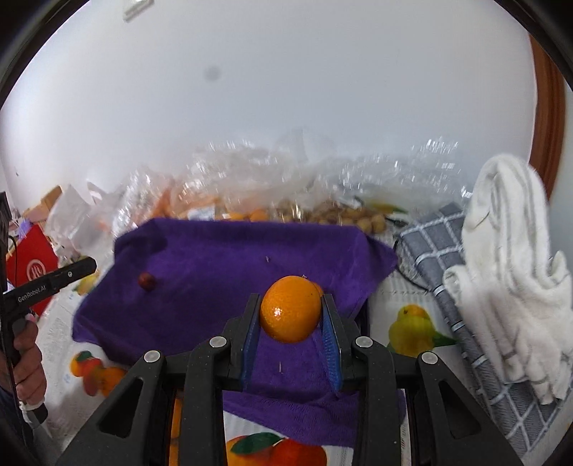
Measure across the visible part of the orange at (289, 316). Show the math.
Physical size: about 3.5 cm
Endpoints: (287, 343), (293, 275)
Size in pixels = sqrt((293 - 287)^2 + (343 - 275)^2) = 68 px
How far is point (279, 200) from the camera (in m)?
0.301
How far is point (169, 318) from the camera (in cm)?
21.0
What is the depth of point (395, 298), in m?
0.217
